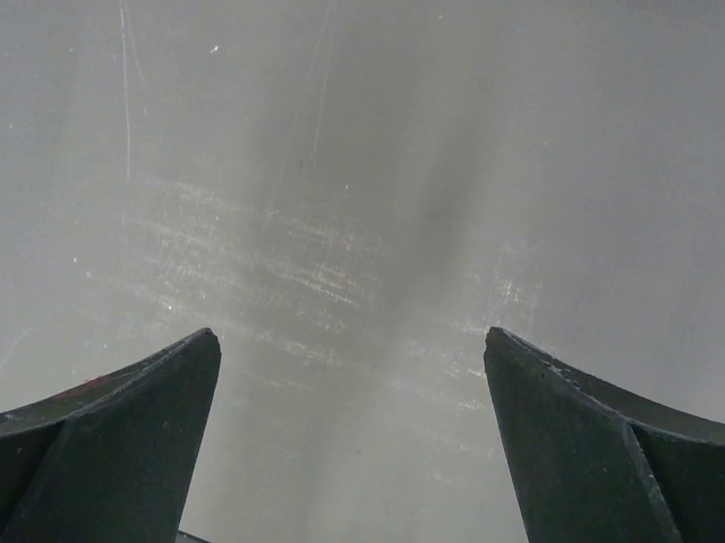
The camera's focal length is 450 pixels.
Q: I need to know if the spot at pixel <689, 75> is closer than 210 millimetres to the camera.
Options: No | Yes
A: No
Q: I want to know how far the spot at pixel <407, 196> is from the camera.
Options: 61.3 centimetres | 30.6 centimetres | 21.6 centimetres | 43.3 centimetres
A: 30.6 centimetres
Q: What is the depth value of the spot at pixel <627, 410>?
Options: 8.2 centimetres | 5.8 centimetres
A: 8.2 centimetres
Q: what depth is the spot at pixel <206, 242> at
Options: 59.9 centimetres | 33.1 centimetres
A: 33.1 centimetres
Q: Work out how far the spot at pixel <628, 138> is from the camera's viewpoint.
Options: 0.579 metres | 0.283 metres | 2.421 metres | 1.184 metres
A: 0.283 metres
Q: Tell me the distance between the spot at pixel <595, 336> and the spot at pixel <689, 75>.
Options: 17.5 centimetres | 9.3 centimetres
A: 17.5 centimetres
